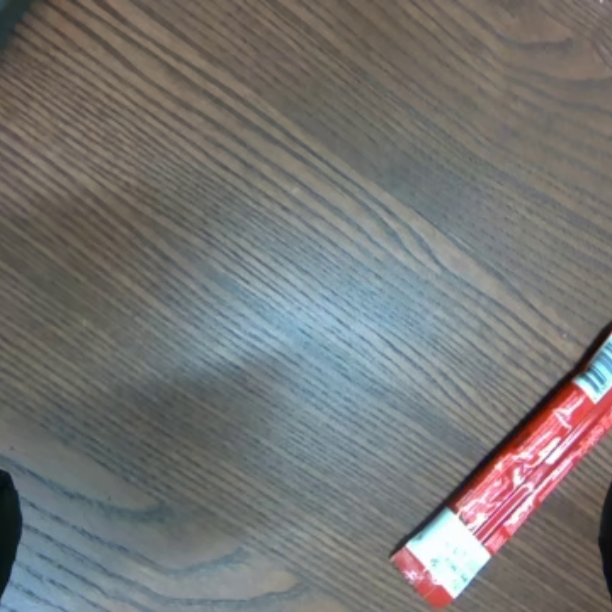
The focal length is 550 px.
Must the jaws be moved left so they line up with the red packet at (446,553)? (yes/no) No.
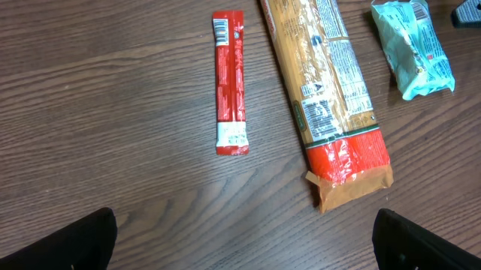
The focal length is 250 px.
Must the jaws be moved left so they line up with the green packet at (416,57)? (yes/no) No.
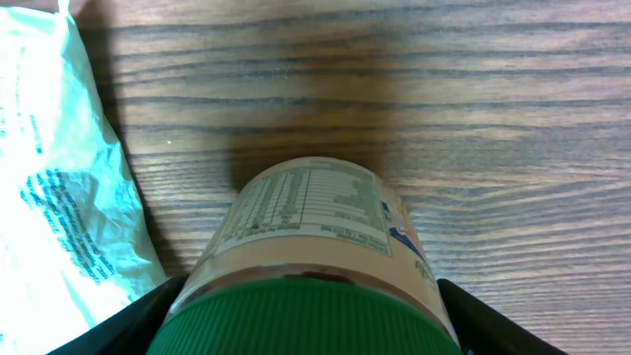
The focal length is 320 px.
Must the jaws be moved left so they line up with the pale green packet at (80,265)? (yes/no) Yes.
